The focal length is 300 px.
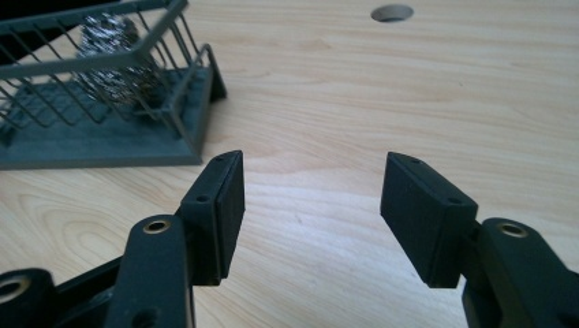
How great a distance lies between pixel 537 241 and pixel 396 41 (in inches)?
11.79

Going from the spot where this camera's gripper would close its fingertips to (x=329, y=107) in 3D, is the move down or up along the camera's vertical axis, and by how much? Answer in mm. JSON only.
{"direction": "up", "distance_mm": 57}

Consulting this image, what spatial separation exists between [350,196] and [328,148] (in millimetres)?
48

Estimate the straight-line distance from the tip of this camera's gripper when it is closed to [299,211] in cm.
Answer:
9.4

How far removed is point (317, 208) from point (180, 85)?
0.461ft

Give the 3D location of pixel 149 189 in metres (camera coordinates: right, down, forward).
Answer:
(-0.114, 0.021, 0.241)

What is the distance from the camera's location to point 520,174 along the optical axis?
0.192 m

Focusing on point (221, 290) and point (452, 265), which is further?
point (221, 290)

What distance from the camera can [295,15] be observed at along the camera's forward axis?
403 millimetres

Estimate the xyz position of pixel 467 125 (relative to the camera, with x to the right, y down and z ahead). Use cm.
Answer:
(13.7, -3.0, 22.6)

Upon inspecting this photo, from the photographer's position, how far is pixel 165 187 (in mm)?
239

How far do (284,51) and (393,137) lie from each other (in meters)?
0.183

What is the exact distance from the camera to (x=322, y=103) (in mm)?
271

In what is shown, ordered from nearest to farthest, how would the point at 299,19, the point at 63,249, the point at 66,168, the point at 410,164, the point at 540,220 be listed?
the point at 410,164 → the point at 540,220 → the point at 63,249 → the point at 66,168 → the point at 299,19

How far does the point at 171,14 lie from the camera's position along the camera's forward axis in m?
0.208

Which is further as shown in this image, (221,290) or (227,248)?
(221,290)

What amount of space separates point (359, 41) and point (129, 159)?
0.868 feet

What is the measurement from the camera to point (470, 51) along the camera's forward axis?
0.935 ft

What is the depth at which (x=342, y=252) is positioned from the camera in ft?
0.588

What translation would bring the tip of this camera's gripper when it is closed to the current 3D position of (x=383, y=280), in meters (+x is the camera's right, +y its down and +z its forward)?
(0.044, 0.059, 0.052)

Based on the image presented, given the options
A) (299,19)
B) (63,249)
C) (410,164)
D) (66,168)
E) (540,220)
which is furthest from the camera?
(299,19)

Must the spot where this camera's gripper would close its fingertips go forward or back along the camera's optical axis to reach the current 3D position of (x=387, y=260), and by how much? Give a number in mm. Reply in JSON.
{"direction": "forward", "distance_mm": 59}

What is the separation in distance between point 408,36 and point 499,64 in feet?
0.312

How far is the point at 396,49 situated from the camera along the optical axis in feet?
1.004

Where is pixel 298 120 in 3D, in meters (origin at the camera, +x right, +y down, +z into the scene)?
(0.008, -0.038, 0.262)

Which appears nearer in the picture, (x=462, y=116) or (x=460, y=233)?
(x=460, y=233)

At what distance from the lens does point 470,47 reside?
0.949 ft
